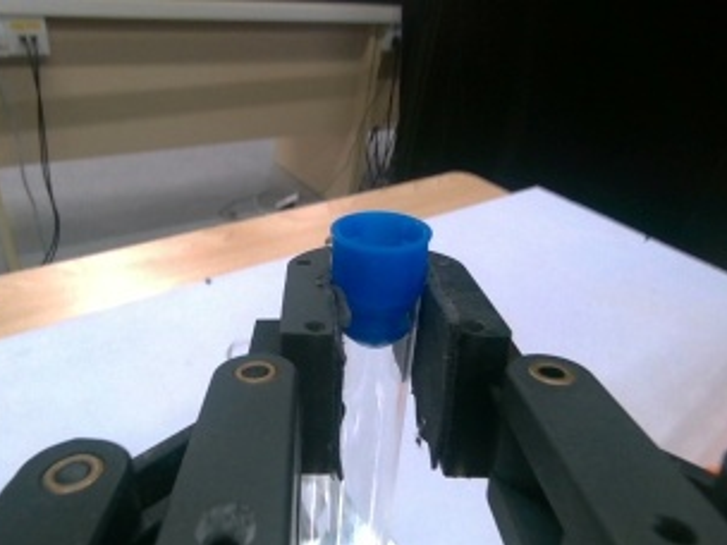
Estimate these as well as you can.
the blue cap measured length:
0.027 meters
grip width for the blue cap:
0.016 meters
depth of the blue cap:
0.092 meters
